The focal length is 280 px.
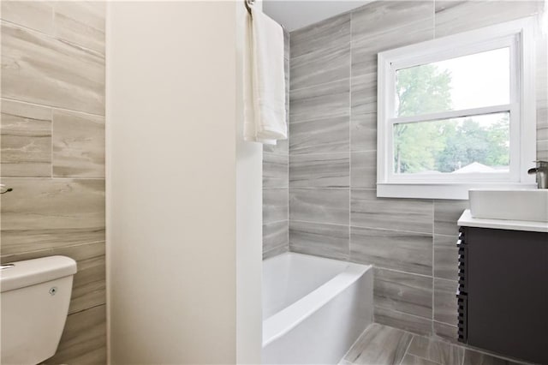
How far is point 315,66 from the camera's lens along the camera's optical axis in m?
2.50

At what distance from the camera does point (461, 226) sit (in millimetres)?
1239

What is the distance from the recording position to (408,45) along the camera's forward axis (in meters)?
2.06

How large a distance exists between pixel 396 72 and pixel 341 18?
664 millimetres

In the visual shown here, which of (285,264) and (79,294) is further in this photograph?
(285,264)

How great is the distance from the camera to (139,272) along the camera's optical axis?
1.29m

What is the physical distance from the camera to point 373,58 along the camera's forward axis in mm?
2215

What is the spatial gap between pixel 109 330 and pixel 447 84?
8.49 ft

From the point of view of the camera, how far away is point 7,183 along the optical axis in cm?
113

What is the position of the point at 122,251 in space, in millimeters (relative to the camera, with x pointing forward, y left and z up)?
(1370, 732, -332)

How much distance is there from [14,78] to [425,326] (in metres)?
2.69

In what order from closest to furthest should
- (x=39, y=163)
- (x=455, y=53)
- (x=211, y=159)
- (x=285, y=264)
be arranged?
(x=211, y=159) < (x=39, y=163) < (x=455, y=53) < (x=285, y=264)

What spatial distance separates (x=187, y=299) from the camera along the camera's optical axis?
110cm

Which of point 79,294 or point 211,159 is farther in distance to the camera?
point 79,294

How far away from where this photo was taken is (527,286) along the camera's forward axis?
3.57ft

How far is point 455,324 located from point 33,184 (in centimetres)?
251

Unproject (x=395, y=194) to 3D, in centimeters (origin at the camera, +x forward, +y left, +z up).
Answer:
(211, -90, -9)

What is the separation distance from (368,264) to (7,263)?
2.14m

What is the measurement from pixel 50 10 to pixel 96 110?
436mm

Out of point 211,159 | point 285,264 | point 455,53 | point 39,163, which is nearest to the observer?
point 211,159

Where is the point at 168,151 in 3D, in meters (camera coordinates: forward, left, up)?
(1.16, 0.43, 0.13)

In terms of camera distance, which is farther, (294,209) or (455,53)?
(294,209)

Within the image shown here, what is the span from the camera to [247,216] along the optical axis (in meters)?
1.00
